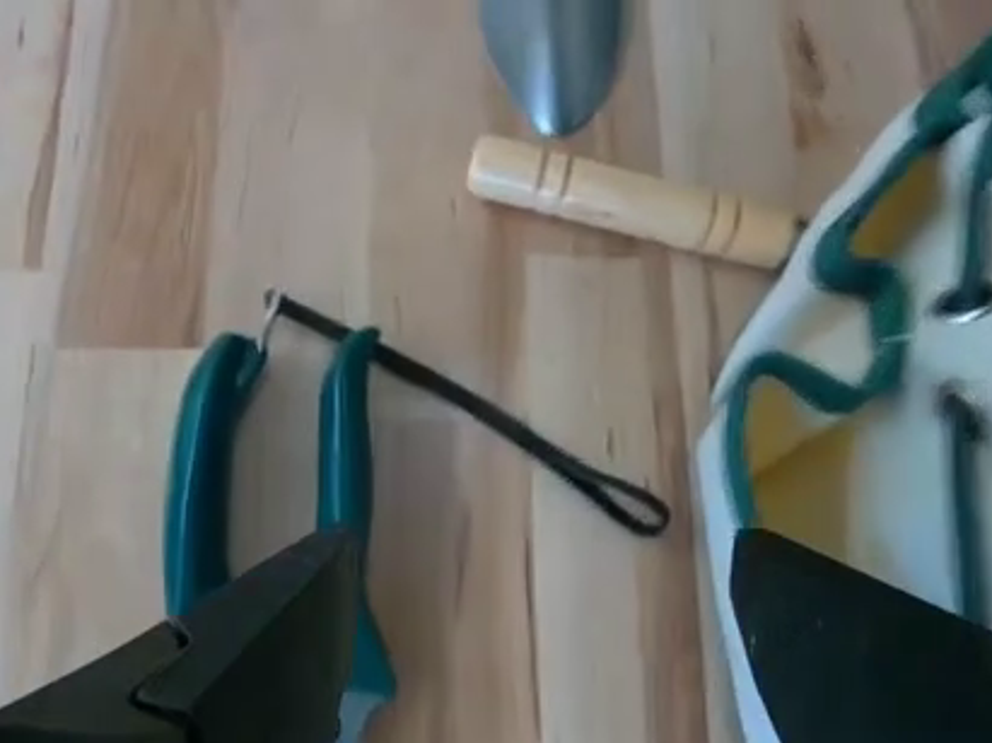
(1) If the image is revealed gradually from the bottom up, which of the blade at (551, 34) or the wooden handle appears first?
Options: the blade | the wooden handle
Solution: the wooden handle
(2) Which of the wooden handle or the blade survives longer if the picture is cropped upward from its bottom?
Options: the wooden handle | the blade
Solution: the blade
